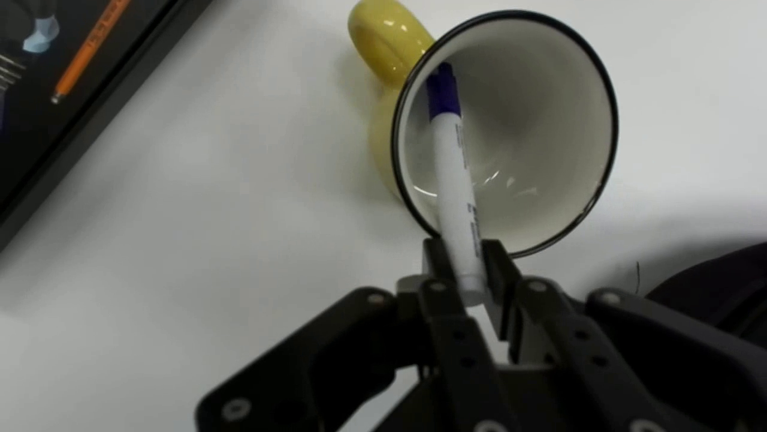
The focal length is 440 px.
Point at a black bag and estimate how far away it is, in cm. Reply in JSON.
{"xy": [713, 293], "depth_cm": 23.9}
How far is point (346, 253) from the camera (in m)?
0.263
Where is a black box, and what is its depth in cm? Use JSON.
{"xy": [53, 132], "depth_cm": 19.3}
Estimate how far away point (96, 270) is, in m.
0.238
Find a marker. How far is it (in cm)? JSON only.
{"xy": [455, 185], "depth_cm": 17.0}
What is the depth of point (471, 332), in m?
0.099
